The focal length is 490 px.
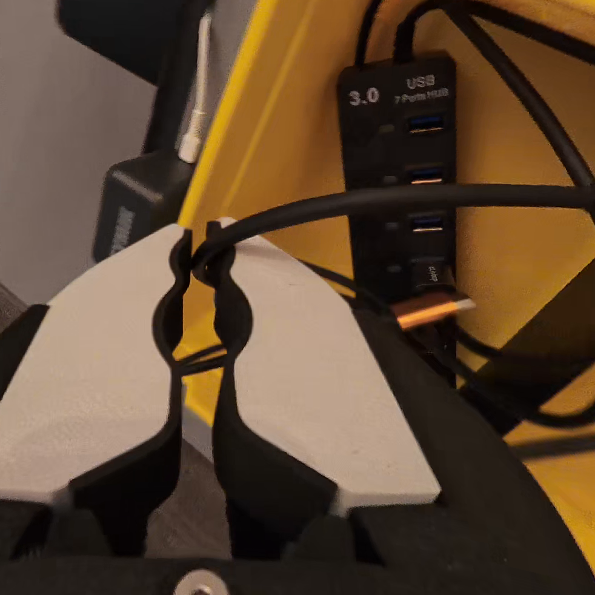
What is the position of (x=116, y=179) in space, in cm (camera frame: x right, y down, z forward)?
(-10.2, -6.7, 25.6)

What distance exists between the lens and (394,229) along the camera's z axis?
0.23 m

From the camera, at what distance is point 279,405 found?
0.254 ft

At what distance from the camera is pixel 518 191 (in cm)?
10.6

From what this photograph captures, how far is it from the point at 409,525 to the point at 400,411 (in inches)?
0.71

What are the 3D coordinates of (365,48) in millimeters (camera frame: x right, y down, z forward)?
(27, -106, 207)

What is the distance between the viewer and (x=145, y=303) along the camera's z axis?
0.303 ft

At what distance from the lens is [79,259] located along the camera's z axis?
38.8 centimetres

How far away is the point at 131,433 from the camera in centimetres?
6.9

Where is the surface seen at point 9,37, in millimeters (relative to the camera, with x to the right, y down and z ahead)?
(-212, -192, 315)

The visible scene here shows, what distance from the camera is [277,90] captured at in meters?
0.18

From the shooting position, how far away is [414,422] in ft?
0.26

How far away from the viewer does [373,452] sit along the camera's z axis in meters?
0.07
